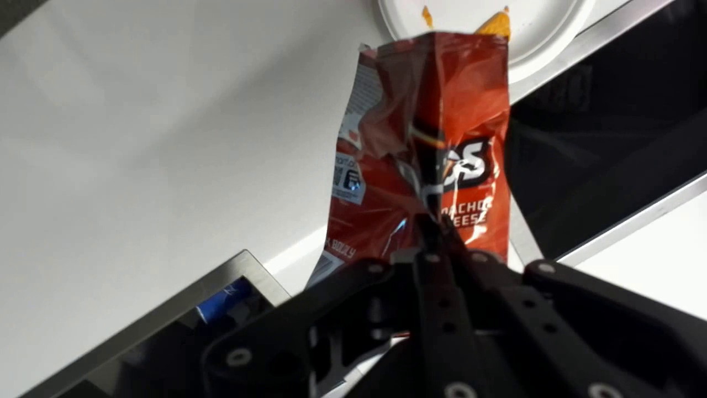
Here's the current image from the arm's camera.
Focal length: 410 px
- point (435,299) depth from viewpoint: 99mm
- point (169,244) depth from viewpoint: 314mm
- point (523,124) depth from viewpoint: 696mm
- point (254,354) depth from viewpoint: 86mm
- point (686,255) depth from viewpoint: 389mm
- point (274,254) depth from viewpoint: 330mm
